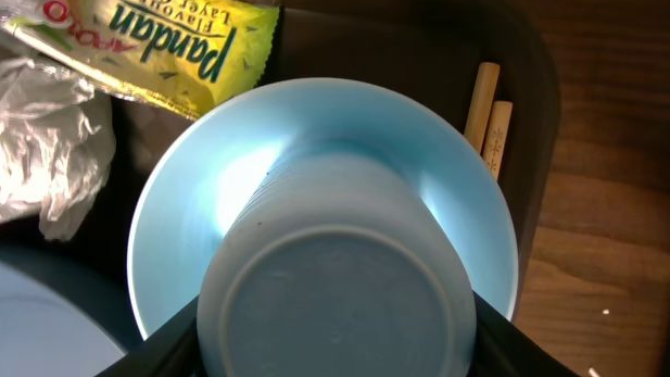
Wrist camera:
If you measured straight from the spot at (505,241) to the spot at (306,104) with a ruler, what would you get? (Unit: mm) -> 72 mm
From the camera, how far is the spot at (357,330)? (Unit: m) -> 0.066 m
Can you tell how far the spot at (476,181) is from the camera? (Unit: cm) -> 10.6 cm
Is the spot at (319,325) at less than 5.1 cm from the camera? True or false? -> false
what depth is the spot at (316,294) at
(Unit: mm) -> 65 mm
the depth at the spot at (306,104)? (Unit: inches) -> 4.2 in
